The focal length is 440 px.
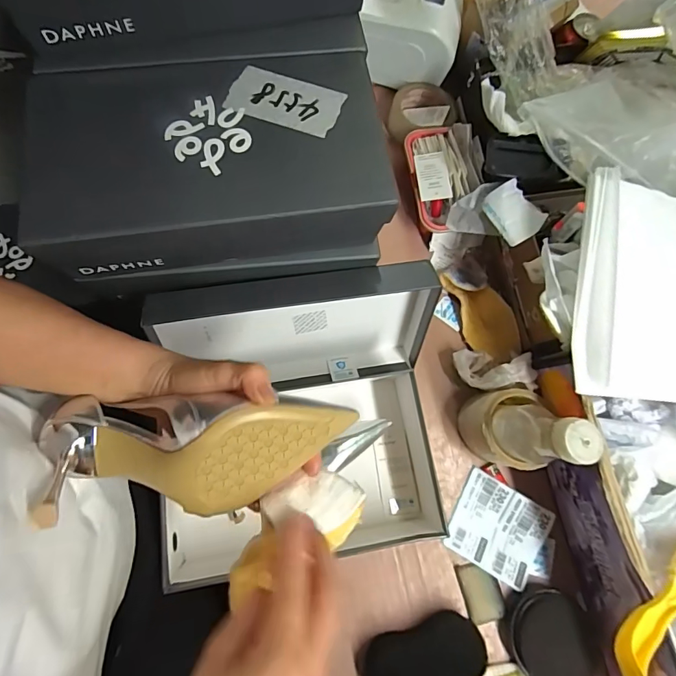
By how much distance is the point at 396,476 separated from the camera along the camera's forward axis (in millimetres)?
592

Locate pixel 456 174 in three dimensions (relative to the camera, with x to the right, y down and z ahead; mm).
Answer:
(168, -238, 613)

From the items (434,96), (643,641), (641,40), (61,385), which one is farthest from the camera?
(434,96)

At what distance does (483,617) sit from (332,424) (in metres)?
0.39

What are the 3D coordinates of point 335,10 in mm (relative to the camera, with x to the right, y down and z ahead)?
(-2, -311, 375)

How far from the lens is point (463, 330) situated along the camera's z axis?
2.056ft

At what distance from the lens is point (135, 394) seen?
0.35m

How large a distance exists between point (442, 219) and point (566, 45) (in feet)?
1.07

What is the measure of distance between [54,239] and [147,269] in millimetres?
97

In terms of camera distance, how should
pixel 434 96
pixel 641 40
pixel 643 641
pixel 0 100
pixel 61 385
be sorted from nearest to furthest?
pixel 61 385 → pixel 643 641 → pixel 641 40 → pixel 434 96 → pixel 0 100

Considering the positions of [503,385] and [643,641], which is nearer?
[643,641]

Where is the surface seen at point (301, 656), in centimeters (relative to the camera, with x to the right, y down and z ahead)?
(-2.1, 16.5, 26.0)

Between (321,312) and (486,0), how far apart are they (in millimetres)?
481

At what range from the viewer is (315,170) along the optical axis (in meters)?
0.35

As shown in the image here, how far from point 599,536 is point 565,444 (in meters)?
0.16

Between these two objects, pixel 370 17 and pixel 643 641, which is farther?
pixel 370 17

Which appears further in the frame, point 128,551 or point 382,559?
point 382,559

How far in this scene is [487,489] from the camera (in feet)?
1.97

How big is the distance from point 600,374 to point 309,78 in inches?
16.22

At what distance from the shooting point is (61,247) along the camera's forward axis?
12.56 inches

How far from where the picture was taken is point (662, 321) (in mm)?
521

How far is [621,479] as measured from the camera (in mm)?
519

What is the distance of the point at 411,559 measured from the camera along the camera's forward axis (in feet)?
1.91
